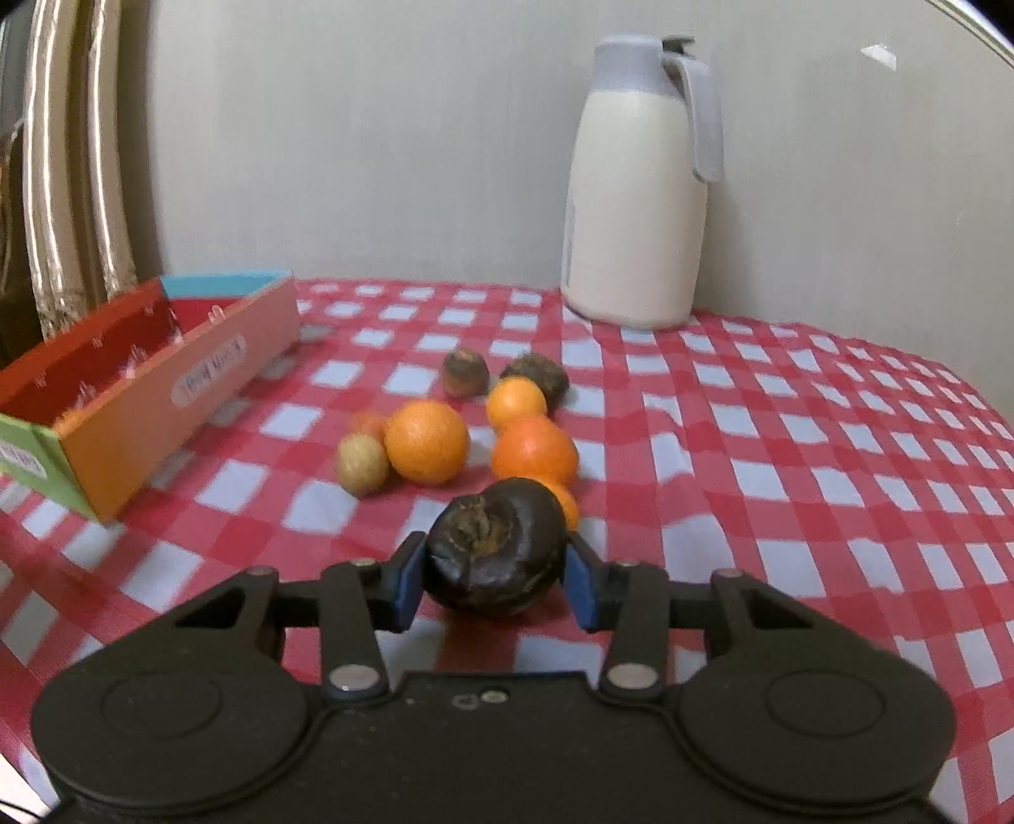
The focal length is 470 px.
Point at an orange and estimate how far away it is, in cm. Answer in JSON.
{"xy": [428, 442], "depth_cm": 20.2}
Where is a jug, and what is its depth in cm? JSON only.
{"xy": [649, 156], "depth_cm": 31.3}
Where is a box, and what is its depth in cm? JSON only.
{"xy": [111, 396], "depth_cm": 17.4}
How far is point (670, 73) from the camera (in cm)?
27.5
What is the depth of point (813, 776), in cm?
3.2
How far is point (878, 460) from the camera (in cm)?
24.1
